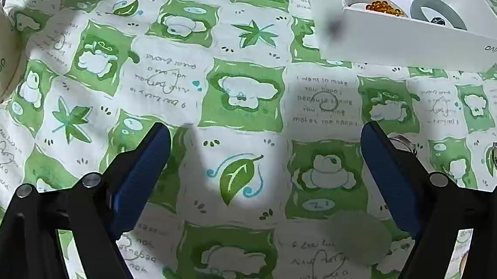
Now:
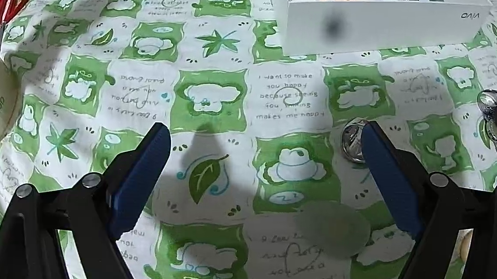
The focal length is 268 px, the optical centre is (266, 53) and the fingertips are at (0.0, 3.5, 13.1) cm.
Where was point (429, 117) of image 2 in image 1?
[447, 139]
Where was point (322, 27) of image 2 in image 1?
[365, 38]
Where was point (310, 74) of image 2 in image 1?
[345, 81]
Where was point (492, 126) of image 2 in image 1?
out of view
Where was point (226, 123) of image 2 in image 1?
[262, 121]
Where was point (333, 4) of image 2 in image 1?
[383, 17]
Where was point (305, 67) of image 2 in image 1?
[341, 74]
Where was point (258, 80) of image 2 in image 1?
[296, 80]
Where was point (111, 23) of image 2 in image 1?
out of view
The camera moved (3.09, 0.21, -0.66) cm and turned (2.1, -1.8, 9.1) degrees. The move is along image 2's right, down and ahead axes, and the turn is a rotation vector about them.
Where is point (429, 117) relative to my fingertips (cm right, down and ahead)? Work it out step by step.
In image 1: (447, 139)
Lens distortion: too large to triangulate
Depth ≈ 14.8 cm
Right of the camera ≈ 10.7 cm
Down from the camera ≈ 4.2 cm
Offset = (right, down, depth) − fingertips = (10.7, 4.2, 14.8) − (0.0, 3.5, 13.1) = (10.7, 0.7, 1.7) cm
Would the fingertips close on that exact spot? no
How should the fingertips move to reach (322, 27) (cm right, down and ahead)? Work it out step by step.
In image 1: (365, 38)
Lens distortion: too large to triangulate
Depth ≈ 16.7 cm
Right of the camera = (x − centre x) × depth / focal length = (322 − 266) × 16.7 / 268 = 3.5 cm
Down from the camera = (y − centre y) × depth / focal length = (27 − 53) × 16.7 / 268 = -1.6 cm
Offset = (right, down, depth) − fingertips = (3.5, -1.6, 16.7) − (0.0, 3.5, 13.1) = (3.5, -5.1, 3.6) cm
Would the fingertips close on that exact spot? no
